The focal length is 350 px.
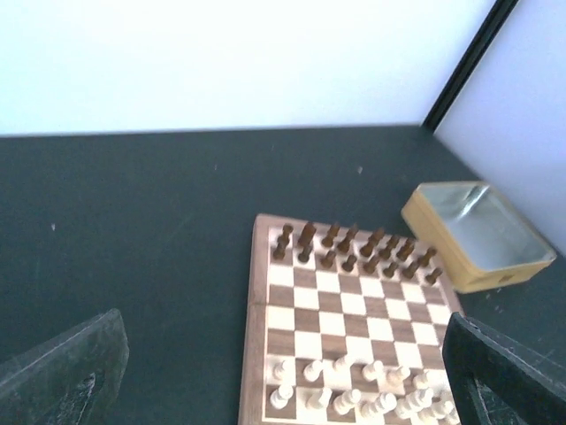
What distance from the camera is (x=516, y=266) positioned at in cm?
51.5

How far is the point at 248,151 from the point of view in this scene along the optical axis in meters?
0.633

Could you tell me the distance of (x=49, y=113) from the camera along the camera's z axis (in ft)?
1.827

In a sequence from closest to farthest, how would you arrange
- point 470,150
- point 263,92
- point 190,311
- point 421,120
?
point 190,311 → point 263,92 → point 470,150 → point 421,120

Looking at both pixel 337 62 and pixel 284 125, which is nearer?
pixel 337 62

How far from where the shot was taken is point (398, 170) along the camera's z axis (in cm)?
71.5

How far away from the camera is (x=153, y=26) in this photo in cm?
52.1

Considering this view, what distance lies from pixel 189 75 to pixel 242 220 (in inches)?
11.16

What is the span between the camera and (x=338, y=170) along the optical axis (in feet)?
2.173

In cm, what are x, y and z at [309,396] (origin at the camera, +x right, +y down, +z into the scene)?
(2.5, 18.1, 34.5)

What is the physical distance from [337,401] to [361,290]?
14.4cm

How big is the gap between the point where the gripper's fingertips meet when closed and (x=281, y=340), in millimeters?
300

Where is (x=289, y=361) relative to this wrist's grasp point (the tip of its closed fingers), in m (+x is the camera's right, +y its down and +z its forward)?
(0.005, 0.121, 0.268)

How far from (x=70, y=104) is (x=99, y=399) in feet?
1.993

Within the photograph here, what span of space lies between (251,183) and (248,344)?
28.3 cm

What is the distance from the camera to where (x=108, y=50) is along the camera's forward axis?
0.522 metres

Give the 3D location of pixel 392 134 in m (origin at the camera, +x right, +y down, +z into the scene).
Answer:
(0.254, -0.189, 0.815)

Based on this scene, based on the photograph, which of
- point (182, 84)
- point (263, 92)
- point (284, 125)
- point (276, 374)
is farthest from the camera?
point (284, 125)

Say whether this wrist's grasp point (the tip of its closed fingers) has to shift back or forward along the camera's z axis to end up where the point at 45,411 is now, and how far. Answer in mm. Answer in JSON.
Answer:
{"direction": "back", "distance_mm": 30}

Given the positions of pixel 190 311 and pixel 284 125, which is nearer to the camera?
pixel 190 311

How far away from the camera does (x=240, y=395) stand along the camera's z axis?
338mm

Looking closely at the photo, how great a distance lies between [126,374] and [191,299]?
0.102 meters

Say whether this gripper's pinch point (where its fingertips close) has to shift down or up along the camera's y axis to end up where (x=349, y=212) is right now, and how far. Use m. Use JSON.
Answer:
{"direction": "up", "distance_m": 0.038}

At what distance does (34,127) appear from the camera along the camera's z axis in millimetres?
564

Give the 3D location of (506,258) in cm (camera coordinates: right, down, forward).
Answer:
(39.0, 7.8, 60.5)

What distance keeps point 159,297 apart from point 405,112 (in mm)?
757

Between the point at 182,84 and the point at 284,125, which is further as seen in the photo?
the point at 284,125
